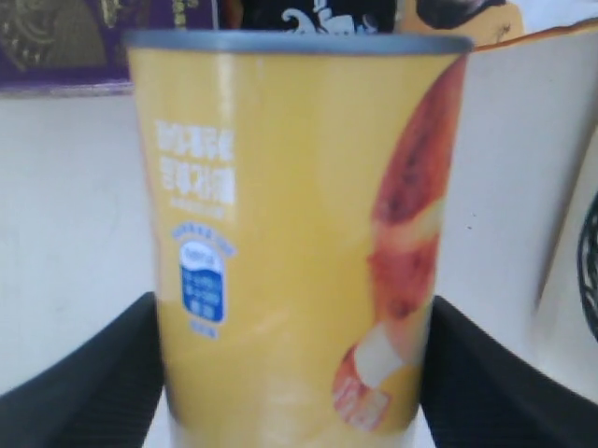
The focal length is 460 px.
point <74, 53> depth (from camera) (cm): 12.3
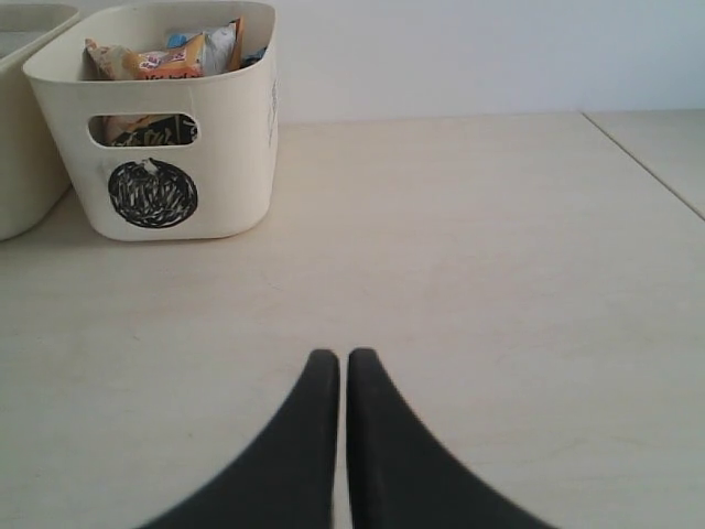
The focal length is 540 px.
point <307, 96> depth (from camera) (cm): 64.7
